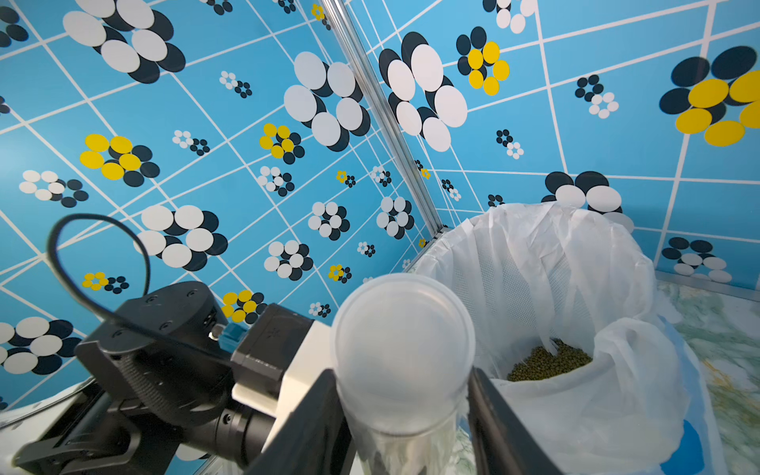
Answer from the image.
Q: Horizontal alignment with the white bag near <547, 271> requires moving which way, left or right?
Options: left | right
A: right
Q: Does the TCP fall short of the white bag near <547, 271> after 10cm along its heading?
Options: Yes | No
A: Yes
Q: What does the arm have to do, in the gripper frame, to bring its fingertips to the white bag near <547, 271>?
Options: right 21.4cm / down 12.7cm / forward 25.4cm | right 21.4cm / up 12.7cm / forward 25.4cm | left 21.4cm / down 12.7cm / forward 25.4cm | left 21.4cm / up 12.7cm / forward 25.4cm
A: right 21.4cm / down 12.7cm / forward 25.4cm
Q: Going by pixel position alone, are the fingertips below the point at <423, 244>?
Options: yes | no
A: yes
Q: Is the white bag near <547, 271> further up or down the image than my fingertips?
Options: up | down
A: up
